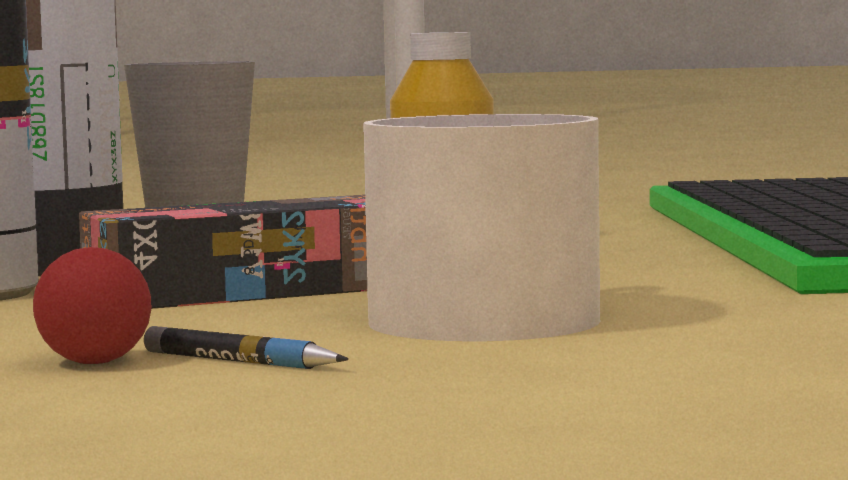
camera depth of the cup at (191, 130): 96.4 centimetres
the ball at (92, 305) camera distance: 62.2 centimetres
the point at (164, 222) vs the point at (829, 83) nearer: The point at (164, 222)
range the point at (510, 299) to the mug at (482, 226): 2.8 centimetres
